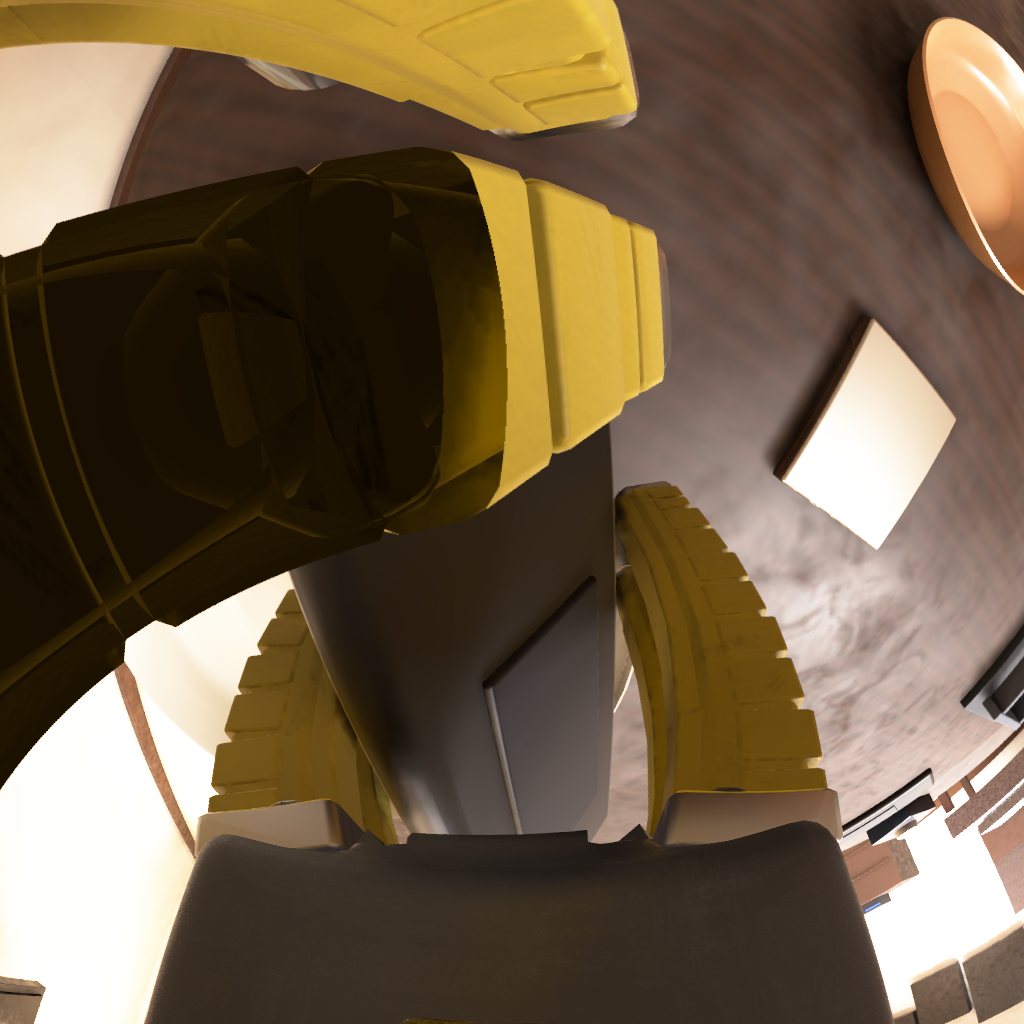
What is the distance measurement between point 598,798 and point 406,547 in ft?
0.573

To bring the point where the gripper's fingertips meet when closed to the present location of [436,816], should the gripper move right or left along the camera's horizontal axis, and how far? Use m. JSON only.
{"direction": "left", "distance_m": 0.018}

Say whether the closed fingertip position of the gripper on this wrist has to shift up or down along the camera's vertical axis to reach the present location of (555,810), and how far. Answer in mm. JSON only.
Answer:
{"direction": "down", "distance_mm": 84}

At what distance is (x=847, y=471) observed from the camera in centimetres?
17.3

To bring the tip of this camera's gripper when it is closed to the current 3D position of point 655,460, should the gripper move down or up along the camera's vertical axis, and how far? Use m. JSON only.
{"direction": "up", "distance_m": 0.039}

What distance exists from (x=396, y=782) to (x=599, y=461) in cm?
9.4

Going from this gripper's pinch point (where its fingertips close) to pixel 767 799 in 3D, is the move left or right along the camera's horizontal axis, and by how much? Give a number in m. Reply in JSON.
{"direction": "right", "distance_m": 0.032}

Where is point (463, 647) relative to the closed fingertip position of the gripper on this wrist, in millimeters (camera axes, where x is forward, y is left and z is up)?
(-62, 11, -9)

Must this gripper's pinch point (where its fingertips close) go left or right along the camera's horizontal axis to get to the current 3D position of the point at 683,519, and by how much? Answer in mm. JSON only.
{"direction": "right", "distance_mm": 44}

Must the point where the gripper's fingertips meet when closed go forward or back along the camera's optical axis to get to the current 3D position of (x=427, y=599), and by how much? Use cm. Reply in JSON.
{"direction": "back", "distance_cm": 7.2}

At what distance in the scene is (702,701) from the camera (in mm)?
65

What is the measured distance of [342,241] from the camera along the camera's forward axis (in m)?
0.017

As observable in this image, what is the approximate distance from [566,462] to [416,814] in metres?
0.089

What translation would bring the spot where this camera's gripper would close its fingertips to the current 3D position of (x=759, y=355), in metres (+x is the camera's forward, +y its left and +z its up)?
(0.017, -0.103, 0.083)

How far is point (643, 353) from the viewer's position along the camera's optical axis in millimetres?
38

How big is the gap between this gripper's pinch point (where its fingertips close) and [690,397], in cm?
10.1

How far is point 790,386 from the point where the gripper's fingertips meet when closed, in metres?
0.142

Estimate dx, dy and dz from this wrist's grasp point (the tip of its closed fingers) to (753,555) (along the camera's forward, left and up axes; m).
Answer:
(0.060, -0.121, -0.005)

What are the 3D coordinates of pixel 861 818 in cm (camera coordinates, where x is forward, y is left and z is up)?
(38.3, -47.7, -41.9)

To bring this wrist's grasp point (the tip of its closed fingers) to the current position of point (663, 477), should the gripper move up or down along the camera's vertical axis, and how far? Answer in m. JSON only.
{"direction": "up", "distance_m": 0.032}
